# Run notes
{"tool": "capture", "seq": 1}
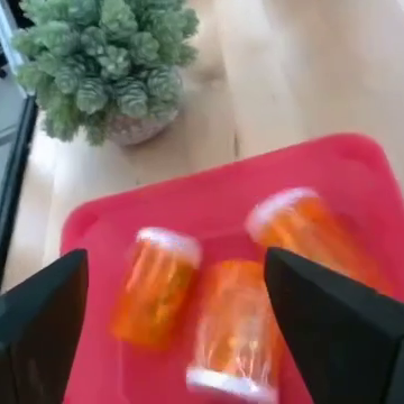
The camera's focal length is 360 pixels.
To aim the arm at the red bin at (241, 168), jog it 40 mm right and 2 mm up.
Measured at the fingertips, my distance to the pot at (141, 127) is 197 mm.
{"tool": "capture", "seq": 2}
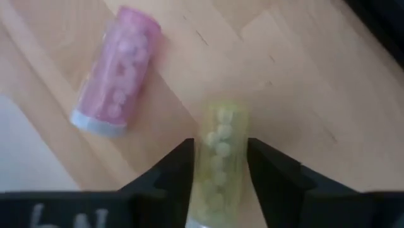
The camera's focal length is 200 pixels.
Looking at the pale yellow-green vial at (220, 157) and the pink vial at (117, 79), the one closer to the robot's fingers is the pale yellow-green vial.
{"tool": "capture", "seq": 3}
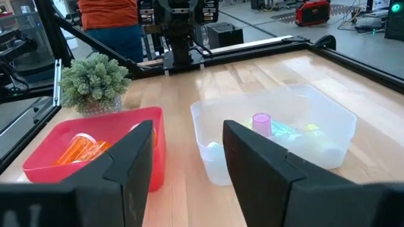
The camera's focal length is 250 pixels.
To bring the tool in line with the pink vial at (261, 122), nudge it right.
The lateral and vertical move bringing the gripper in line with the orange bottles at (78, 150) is 147 mm left and 158 mm down.
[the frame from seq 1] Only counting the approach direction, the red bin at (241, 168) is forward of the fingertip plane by 100 mm.
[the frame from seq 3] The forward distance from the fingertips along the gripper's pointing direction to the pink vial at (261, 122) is 185 mm.
